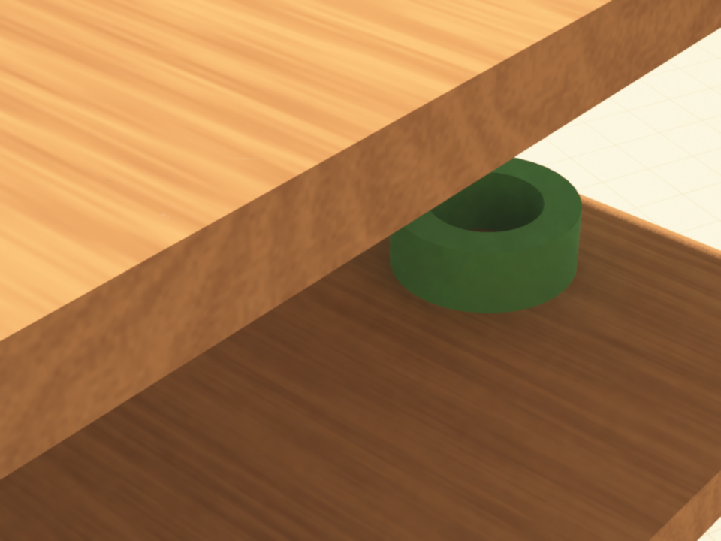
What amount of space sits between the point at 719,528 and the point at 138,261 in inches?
16.87

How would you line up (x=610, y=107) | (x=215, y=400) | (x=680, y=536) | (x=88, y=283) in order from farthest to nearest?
(x=610, y=107) > (x=215, y=400) > (x=680, y=536) > (x=88, y=283)

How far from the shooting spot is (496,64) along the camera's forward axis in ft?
0.712

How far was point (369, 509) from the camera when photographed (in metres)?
0.344

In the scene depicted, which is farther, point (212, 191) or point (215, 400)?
point (215, 400)

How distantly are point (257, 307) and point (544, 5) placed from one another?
7.2 centimetres

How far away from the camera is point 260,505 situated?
0.345 m

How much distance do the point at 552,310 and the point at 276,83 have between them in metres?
0.208

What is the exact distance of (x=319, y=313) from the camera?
407 mm

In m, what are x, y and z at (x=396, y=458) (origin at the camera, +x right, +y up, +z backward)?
(0.009, -0.044, -0.358)

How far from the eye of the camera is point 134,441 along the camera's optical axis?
1.193 ft

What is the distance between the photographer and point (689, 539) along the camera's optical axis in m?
0.354

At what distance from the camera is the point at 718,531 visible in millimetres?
561

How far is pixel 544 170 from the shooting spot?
1.416 feet

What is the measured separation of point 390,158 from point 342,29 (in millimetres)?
31

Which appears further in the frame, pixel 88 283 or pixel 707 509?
pixel 707 509

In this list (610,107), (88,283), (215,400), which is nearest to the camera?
(88,283)

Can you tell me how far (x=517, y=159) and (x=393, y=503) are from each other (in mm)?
130

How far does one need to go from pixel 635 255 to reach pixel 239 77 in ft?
0.775

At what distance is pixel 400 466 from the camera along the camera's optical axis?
1.167 feet

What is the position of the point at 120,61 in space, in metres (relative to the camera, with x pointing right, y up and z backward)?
(-0.034, 0.030, -0.218)

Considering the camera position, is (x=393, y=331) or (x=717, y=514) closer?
(x=717, y=514)

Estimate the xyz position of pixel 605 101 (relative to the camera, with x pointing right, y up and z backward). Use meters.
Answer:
(0.135, 0.093, -0.844)
